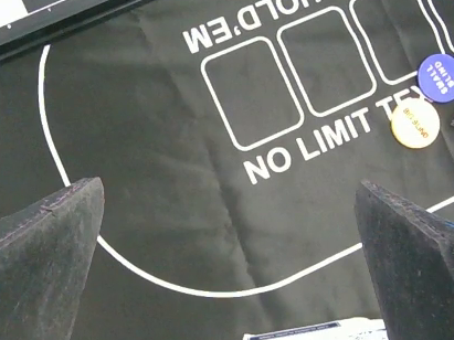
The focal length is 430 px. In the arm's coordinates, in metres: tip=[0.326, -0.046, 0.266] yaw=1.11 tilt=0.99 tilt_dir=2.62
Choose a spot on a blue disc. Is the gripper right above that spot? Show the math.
Blue disc: pixel (442, 73)
Going straight down, the gripper lands at: (204, 186)
Error right in the picture ≈ 0.231 m
Error up in the picture ≈ 0.112 m
Picture right, in the arm's axes = (cos(yaw), sin(yaw)) = (cos(1.11), sin(1.11)) = (0.445, 0.896)
Picture up, in the arm's axes = (-sin(yaw), cos(yaw)) = (-0.896, 0.445)
Move = error right × picture right + error up × picture up = 0.231 × (0.445, 0.896) + 0.112 × (-0.896, 0.445) = (0.002, 0.257) m
New position = tip + move = (0.326, -0.046) + (0.002, 0.257) = (0.328, 0.211) m
Length of the move = √(0.002² + 0.257²) = 0.257 m
Lined up (within 0.02 m)? 0.257 ≥ 0.02, so no
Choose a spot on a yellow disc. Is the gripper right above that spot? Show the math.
Yellow disc: pixel (414, 117)
Going straight down, the gripper lands at: (204, 186)
Error right in the picture ≈ 0.201 m
Error up in the picture ≈ 0.067 m
Picture right, in the arm's axes = (cos(yaw), sin(yaw)) = (cos(1.11), sin(1.11)) = (0.445, 0.896)
Picture up, in the arm's axes = (-sin(yaw), cos(yaw)) = (-0.896, 0.445)
Move = error right × picture right + error up × picture up = 0.201 × (0.445, 0.896) + 0.067 × (-0.896, 0.445) = (0.029, 0.210) m
New position = tip + move = (0.326, -0.046) + (0.029, 0.210) = (0.355, 0.164) m
Length of the move = √(0.029² + 0.210²) = 0.212 m
Lined up (within 0.02 m)? 0.212 ≥ 0.02, so no
